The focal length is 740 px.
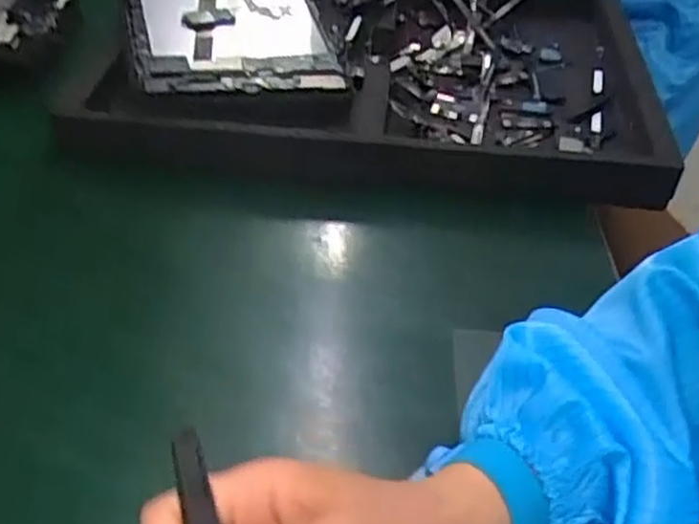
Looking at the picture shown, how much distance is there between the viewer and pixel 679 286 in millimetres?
336

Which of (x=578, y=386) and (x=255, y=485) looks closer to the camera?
(x=255, y=485)

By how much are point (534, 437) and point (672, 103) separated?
744 millimetres

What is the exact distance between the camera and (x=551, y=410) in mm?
295

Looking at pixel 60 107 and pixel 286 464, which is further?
pixel 60 107

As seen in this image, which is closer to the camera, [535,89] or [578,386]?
[578,386]

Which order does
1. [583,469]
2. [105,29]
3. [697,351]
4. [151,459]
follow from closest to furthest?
1. [583,469]
2. [697,351]
3. [151,459]
4. [105,29]

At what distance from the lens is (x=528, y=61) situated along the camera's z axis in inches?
25.83

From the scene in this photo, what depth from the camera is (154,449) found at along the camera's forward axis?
37.1 centimetres

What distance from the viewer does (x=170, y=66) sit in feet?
1.83

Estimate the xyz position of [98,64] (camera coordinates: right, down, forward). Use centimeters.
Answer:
(-18.6, -14.5, 58.3)

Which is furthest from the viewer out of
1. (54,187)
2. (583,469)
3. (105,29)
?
(105,29)

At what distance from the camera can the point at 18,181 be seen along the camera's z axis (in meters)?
0.49

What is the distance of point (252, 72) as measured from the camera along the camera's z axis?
1.877 feet

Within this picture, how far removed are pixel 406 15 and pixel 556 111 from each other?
0.656 feet

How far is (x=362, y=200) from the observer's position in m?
0.54

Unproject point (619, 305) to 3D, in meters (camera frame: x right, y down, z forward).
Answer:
(0.129, 0.021, 0.348)

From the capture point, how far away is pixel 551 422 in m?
0.29

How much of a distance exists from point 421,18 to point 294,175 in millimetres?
264

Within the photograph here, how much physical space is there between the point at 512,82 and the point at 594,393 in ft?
1.27

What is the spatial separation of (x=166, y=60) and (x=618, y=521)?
1.468 ft

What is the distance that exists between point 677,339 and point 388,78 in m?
0.36

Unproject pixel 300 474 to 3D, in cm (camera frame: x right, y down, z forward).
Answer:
(-1.8, 7.7, 26.4)
